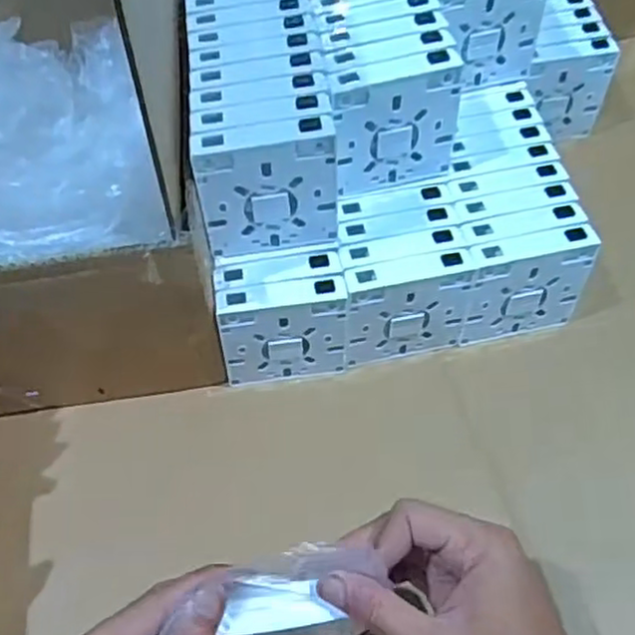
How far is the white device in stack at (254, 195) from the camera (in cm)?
43.8
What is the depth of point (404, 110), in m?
0.46
